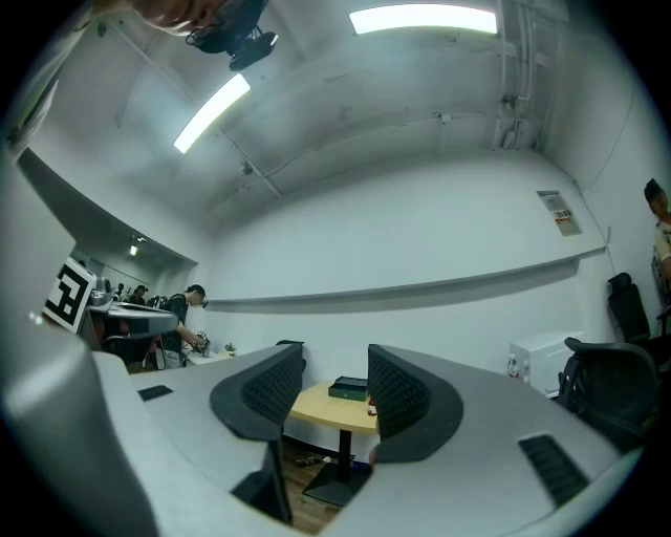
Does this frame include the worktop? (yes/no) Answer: yes
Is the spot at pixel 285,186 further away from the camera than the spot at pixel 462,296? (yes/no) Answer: yes
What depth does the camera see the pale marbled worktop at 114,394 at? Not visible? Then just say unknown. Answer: unknown
